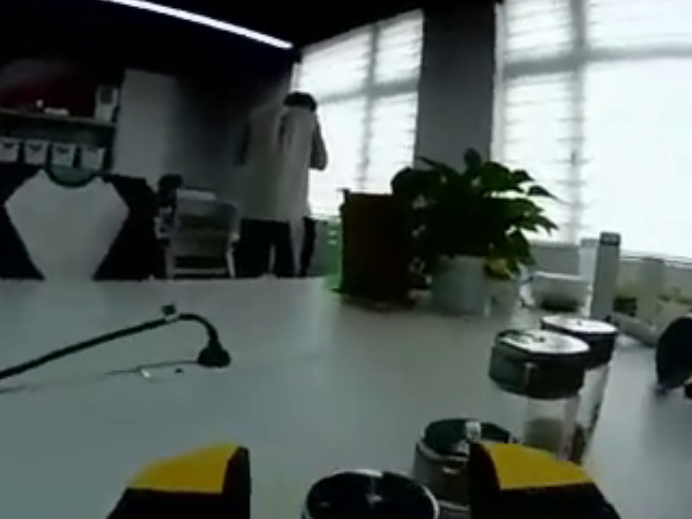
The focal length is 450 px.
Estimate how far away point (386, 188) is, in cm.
353.0
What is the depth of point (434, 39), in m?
3.141
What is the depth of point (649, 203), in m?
2.093
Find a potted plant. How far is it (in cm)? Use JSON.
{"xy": [471, 216], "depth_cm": 98.7}
